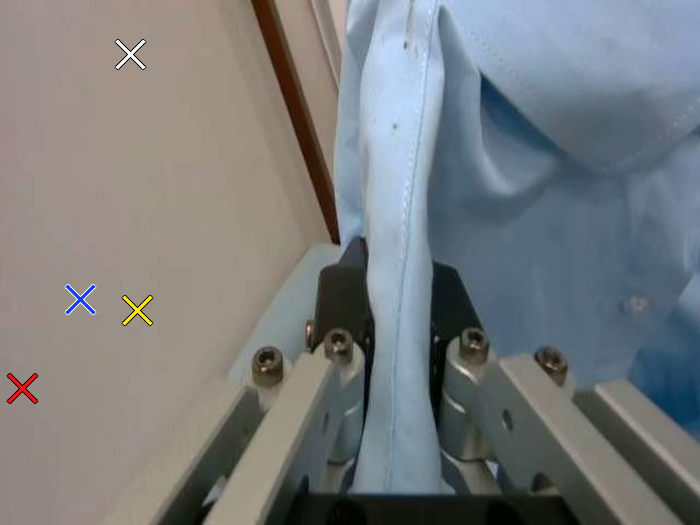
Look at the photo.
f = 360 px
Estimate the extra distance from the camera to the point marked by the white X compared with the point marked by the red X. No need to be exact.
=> 161 millimetres
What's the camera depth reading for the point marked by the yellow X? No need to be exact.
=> 516 millimetres
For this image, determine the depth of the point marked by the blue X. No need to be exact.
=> 452 millimetres
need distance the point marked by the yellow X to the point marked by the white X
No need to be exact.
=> 303 millimetres
